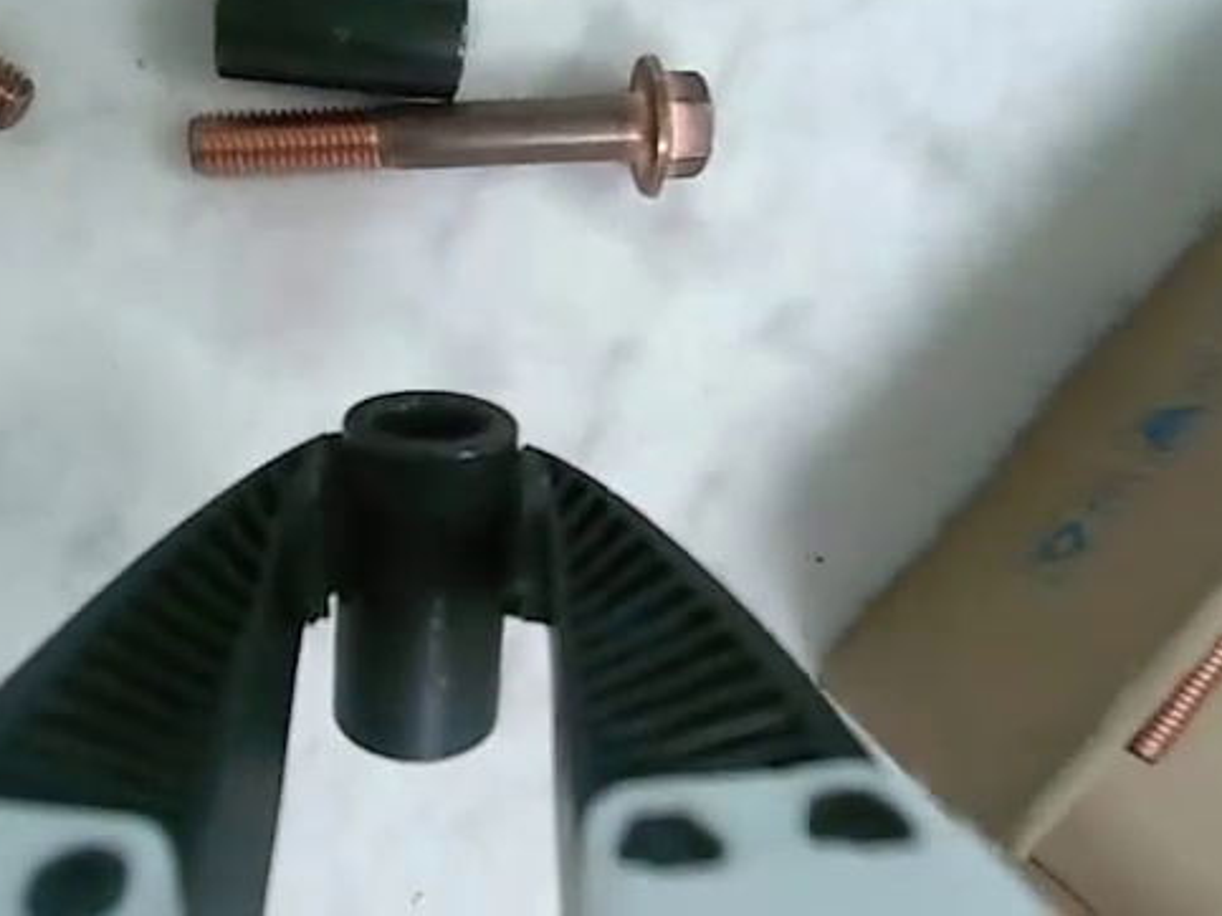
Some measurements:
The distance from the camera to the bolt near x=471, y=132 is 15.5 cm.
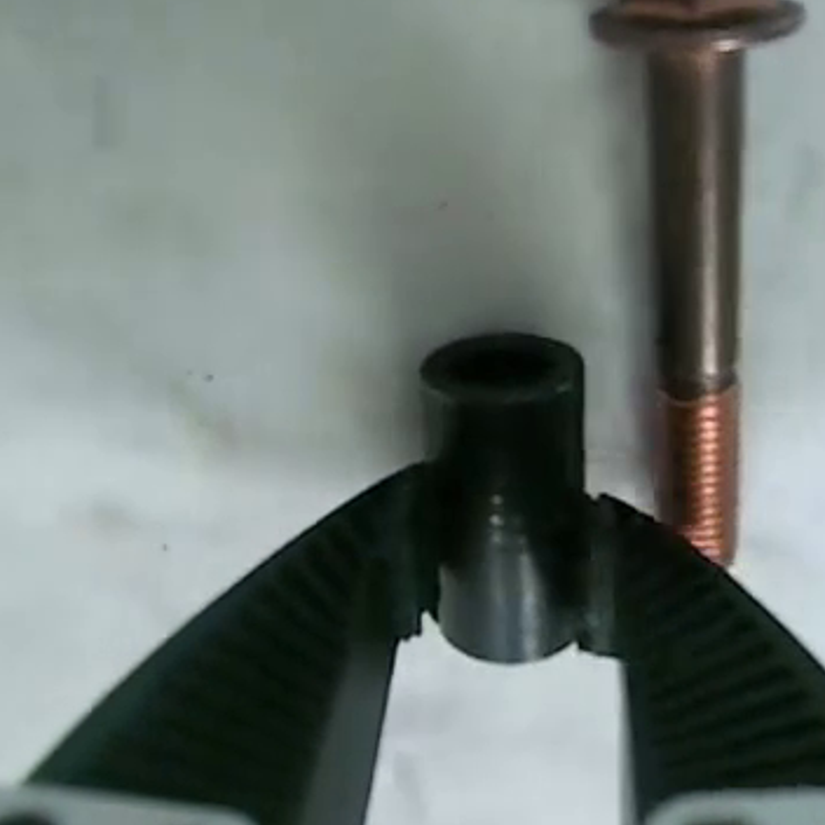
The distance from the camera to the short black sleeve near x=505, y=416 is 12.4 cm.
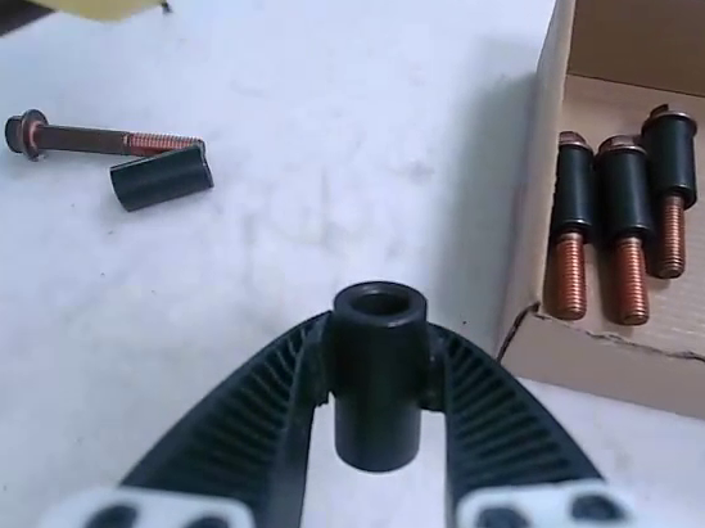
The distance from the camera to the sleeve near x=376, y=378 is 11.8 cm.
